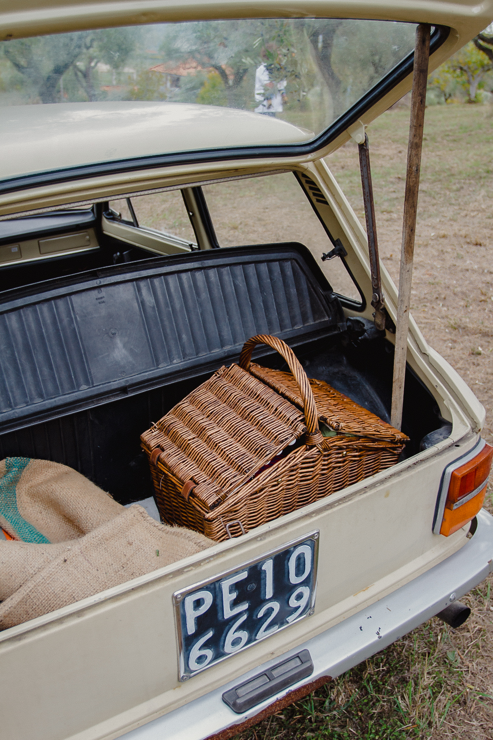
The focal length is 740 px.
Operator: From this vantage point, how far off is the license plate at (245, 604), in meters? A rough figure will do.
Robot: Roughly 1.19m.
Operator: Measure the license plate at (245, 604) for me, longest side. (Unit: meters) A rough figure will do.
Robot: Roughly 0.27m at its longest.
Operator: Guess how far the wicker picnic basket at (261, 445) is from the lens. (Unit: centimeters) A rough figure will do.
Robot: That's 134cm.
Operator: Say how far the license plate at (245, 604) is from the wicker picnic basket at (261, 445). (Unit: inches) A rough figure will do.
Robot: Roughly 11in.
